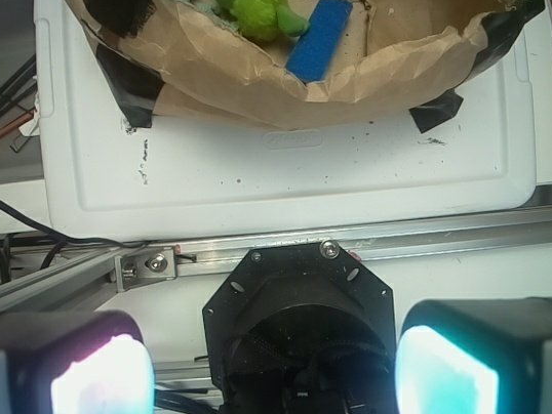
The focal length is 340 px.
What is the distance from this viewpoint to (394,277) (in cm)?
28.5

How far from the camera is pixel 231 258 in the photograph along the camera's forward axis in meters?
0.279

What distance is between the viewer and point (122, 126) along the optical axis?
28.2cm

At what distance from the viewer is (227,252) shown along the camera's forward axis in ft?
0.915

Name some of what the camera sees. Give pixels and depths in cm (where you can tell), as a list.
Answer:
- white plastic board (289,168)
- aluminium rail (392,240): 28.2 cm

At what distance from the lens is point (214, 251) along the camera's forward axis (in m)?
0.279

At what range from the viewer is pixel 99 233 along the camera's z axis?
0.279m

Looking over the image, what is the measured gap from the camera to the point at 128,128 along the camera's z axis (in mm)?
282

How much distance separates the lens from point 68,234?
0.916 ft
